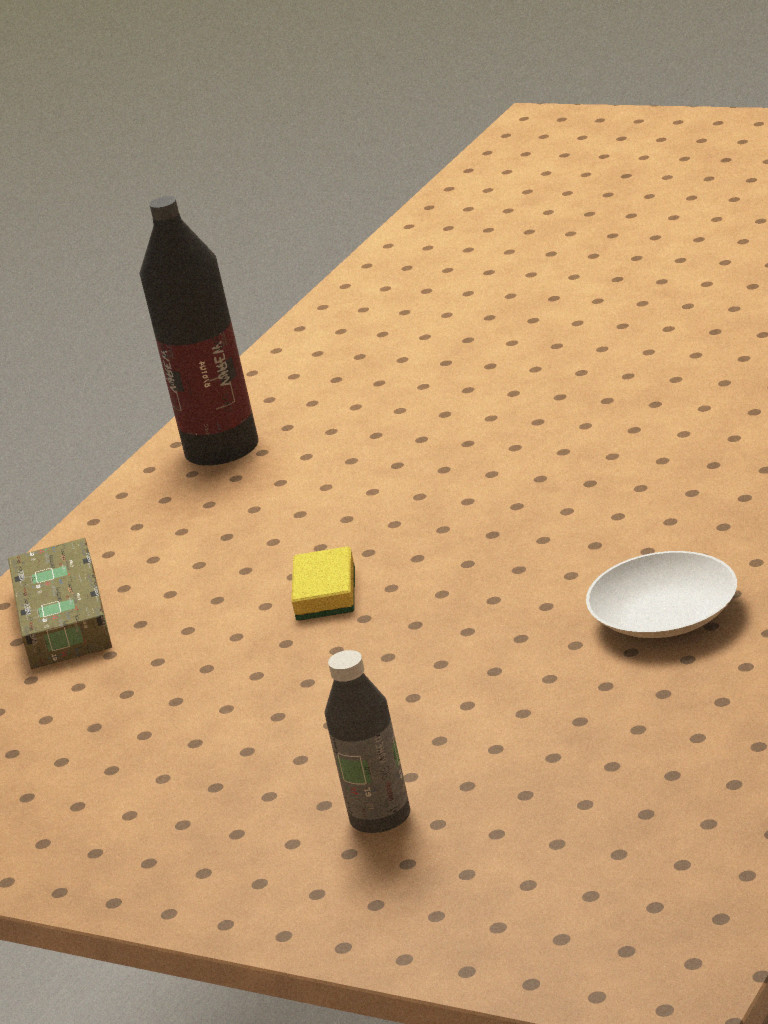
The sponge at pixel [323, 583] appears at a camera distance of 9.3 ft.
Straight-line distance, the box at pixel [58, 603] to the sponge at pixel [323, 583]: 0.9 ft.
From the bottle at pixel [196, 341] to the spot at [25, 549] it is 4.7 ft.
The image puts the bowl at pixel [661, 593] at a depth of 9.0 ft.
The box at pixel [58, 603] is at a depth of 9.4 ft.
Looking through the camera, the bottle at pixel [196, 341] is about 10.1 ft away.
